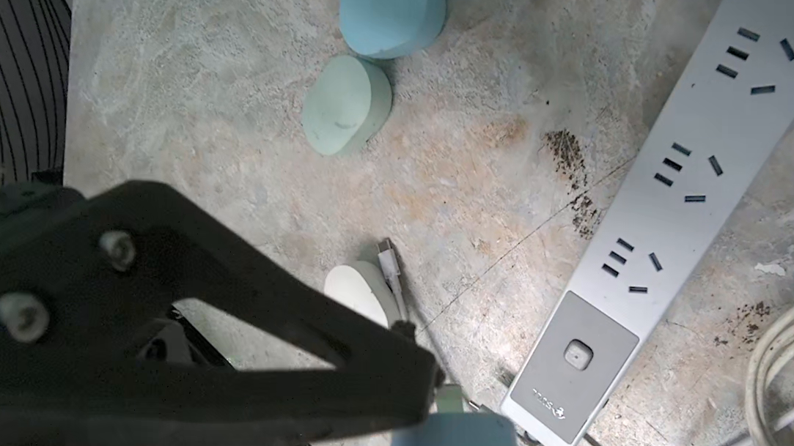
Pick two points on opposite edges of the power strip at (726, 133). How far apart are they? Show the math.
True size ≈ 4.2 cm
Edge pixels: (670, 95), (766, 160)
Apparent size = √((766 − 670)² + (160 − 95)²) = 116 px
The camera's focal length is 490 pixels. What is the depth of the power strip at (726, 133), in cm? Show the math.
Distance = focal length × true size / apparent size = 490 × 4.2 / 116 = 17.7 cm
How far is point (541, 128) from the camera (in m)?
0.25
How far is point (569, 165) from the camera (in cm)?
24.9
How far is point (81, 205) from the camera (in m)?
0.09
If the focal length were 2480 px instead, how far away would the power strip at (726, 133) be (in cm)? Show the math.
Distance = focal length × true size / apparent size = 2480 × 4.2 / 116 = 89.8 cm
